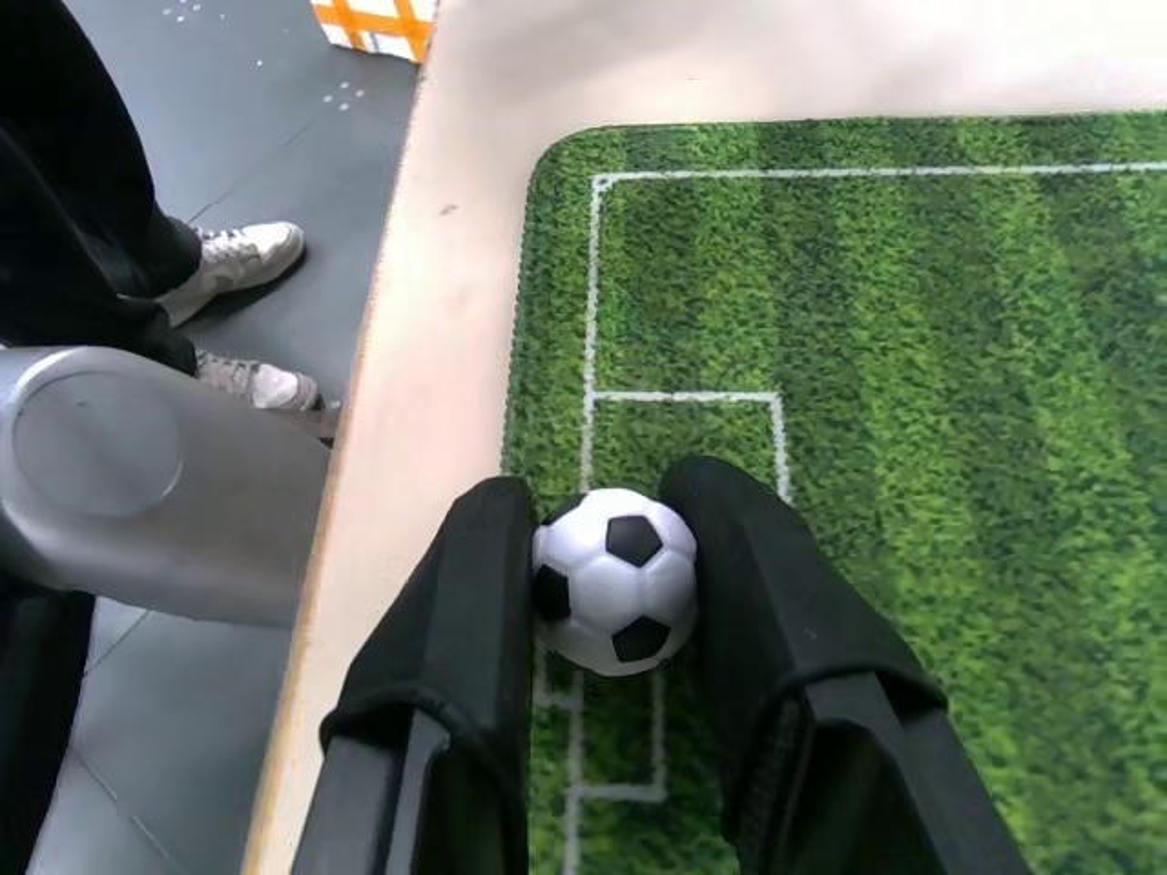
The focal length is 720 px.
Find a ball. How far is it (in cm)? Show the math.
Position in the image: (617, 578)
Edges: (614, 489), (614, 677)
Size in pixels = 677 − 489 = 188 px
Real size ≈ 2.2 cm
Depth = focal length × real size ÷ size in pixels = 720 × 2.2 ÷ 188 = 8.4 cm
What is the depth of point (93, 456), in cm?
26.4
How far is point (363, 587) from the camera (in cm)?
11.1
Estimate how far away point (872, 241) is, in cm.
12.4
